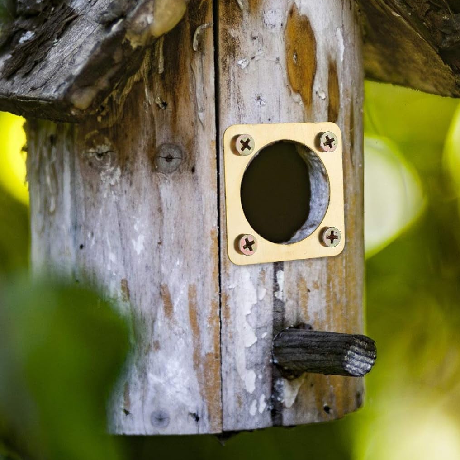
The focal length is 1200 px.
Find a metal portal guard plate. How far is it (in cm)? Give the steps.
Position in the image: (238, 165)
Endpoints: (280, 260), (286, 123)
Size in the image = √((286 - 280)² + (260 - 123)²) = 137 px
Real size ≈ 5.6 cm
Depth = focal length · real size / size in the image = 1200 · 5.6 / 137 = 49.1 cm
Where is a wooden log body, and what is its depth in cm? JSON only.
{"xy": [178, 211], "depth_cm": 48.3}
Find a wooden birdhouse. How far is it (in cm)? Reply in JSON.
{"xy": [218, 114], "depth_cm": 48.3}
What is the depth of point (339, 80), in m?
0.511
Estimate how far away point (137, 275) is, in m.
0.486
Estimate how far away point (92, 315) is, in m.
0.317
